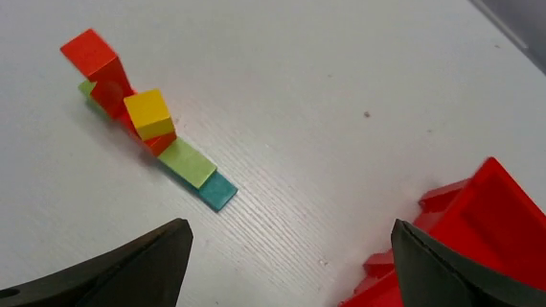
(1) Relative to the photo, should the yellow cube @ <147, 109> be pushed down or up so it arrives at the teal block @ <217, 191>?
Solution: Down.
(2) Is the yellow cube @ <147, 109> thinner than 5cm in width? Answer yes or no.
Solution: Yes.
(3) Can you confirm whether the teal block @ <217, 191> is wider than 1.4cm? Answer yes or no.
Solution: Yes.
